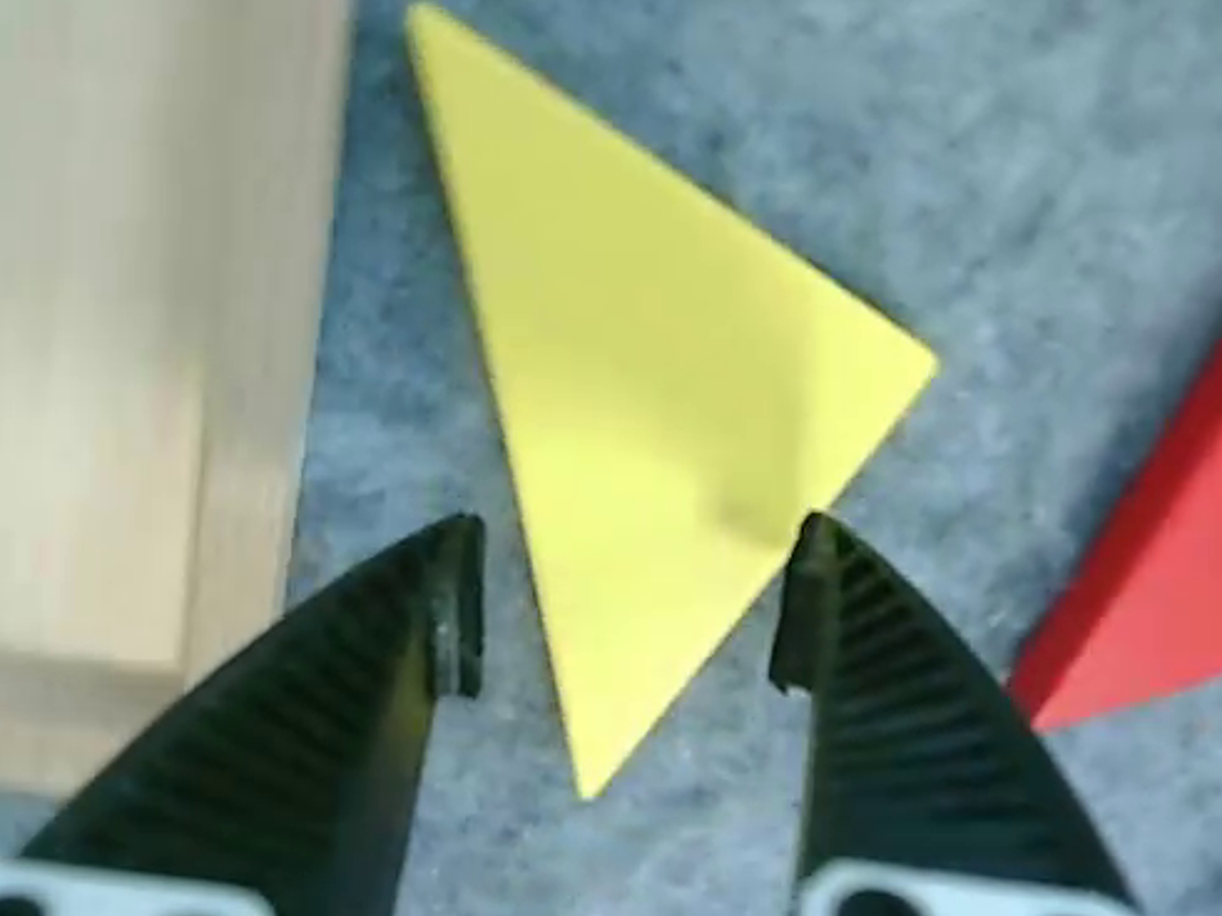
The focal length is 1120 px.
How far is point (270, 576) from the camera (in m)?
0.133
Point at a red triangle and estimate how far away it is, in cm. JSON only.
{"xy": [1198, 586], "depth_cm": 13.2}
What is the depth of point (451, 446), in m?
0.137
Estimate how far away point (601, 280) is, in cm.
12.7
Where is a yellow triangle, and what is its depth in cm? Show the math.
Position in the image: (695, 389)
Endpoints: (498, 401), (880, 316)
Span in the image = √((880 − 498)² + (401 − 316)²) = 391 px
True span ≈ 4.5 cm
Distance from the camera = focal length × true span ÷ span in the image = 1120 × 4.5 ÷ 391 = 12.9 cm
